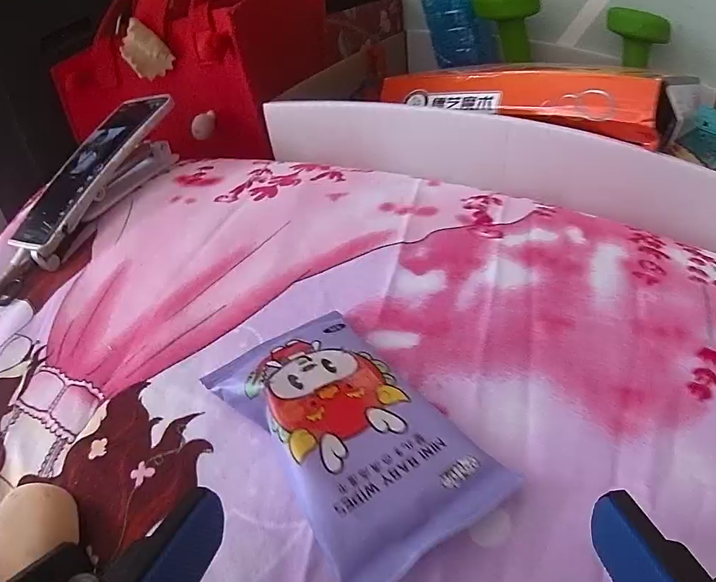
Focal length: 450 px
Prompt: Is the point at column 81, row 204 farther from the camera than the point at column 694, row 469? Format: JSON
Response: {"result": true}

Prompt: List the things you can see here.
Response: There is a pack of wipes, a phone on a stand, a red bag, an orange box, green dumbbell-shaped items, a white panel and a patterned cloth.

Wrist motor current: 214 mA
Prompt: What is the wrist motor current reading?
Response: The wrist motor current is 214 mA.

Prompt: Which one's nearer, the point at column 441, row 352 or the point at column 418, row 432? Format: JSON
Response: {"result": "point at column 418, row 432"}

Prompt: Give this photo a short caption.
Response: Baby wipes on a pink cloth

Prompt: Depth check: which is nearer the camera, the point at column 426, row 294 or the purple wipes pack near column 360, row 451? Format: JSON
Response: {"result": "purple wipes pack near column 360, row 451"}

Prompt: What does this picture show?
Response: A purple pack of wipes lies on a pink illustrated cloth, with a phone on a stand, a red bag and an orange box behind it.

